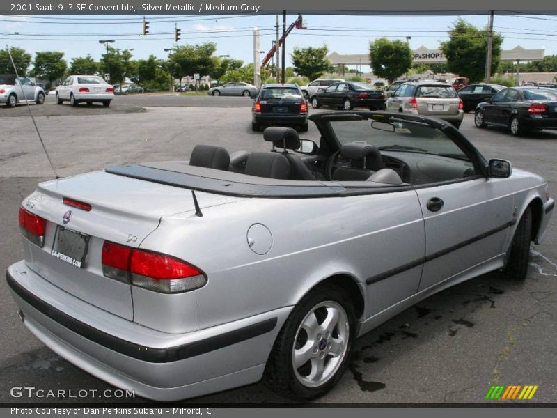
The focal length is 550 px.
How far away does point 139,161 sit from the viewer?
11430 millimetres

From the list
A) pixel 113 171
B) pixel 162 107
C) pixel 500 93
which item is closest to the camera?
pixel 113 171

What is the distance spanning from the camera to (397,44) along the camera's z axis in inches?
2430

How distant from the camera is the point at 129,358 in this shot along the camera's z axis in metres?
2.33

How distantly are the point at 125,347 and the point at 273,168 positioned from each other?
1.38 m

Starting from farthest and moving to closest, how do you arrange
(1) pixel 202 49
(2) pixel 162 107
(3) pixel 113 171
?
(1) pixel 202 49
(2) pixel 162 107
(3) pixel 113 171

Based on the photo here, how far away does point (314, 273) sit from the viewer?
271 centimetres

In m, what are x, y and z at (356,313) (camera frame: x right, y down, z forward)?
(0.44, 0.59, 3.12)

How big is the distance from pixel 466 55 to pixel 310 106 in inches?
1053

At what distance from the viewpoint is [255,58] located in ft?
190

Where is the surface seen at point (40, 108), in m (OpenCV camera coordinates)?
(-10.55, -4.45, 24.33)

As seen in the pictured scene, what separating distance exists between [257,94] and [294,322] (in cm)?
1579

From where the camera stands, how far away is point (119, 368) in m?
2.40

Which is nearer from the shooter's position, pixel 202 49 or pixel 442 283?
pixel 442 283

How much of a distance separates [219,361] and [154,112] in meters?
22.9

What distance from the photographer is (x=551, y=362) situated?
328 centimetres

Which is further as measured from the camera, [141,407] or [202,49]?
[202,49]

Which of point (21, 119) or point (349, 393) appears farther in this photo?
point (21, 119)

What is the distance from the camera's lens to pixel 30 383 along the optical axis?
3.03 metres

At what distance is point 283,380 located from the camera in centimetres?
270

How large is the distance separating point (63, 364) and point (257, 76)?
2196 inches

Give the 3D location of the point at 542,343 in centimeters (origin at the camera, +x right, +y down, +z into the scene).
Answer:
(170, 86, 354)

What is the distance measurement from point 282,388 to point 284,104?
14.4 m
